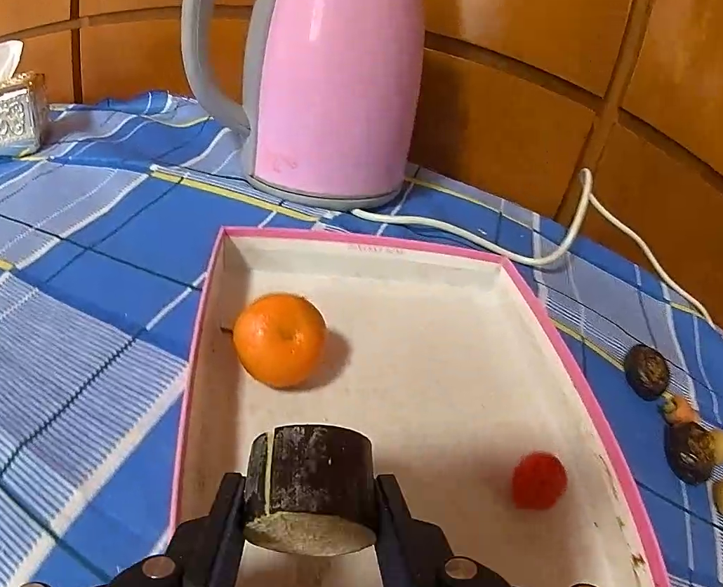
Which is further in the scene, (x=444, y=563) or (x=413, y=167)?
(x=413, y=167)

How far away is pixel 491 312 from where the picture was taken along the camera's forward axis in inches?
10.80

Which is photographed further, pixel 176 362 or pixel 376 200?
pixel 376 200

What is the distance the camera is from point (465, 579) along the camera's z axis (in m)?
0.066

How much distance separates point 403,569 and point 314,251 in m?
0.208

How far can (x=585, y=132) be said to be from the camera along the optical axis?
1.371 feet

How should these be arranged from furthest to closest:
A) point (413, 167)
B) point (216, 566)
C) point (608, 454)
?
point (413, 167) → point (608, 454) → point (216, 566)

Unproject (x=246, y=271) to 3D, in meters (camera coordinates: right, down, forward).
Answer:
(-0.069, -0.015, 0.256)

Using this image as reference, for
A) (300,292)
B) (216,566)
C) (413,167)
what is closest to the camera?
(216,566)

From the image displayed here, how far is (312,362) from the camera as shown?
0.182 meters

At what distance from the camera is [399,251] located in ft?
0.885

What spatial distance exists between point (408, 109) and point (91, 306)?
0.910 ft

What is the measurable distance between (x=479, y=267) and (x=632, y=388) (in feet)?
0.491

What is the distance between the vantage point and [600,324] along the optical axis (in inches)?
12.59

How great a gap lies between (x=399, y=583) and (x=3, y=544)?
0.151 metres

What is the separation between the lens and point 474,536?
15.2cm

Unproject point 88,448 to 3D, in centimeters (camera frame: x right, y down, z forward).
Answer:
(-11.5, 6.2, 14.6)

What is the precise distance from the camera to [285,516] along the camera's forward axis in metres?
0.088

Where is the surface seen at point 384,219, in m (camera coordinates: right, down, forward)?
(0.019, -0.059, 0.342)

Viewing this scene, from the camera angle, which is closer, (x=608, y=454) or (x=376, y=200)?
(x=608, y=454)

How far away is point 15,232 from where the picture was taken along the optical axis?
26.8 centimetres

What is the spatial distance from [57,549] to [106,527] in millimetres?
23

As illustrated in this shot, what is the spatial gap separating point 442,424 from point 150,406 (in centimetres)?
13.6
